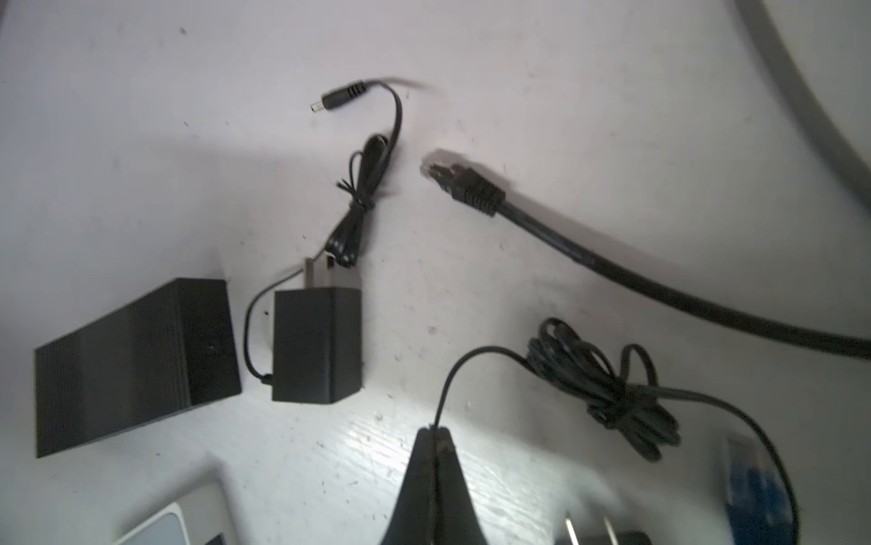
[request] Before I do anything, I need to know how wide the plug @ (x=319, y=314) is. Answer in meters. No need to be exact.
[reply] 0.04 meters.
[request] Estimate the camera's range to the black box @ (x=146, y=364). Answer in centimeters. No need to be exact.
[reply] 17 centimeters.
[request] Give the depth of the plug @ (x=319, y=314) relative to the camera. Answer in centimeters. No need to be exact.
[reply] 14 centimeters.
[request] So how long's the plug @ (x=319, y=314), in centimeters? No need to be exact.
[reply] 7 centimeters.
